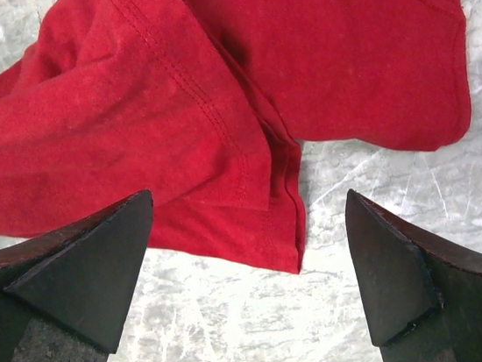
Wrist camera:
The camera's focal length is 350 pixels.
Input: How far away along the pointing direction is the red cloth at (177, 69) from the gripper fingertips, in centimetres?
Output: Still 4.9 centimetres.
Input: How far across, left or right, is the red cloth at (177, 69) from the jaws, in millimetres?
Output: For the red cloth at (177, 69): 32 millimetres left.
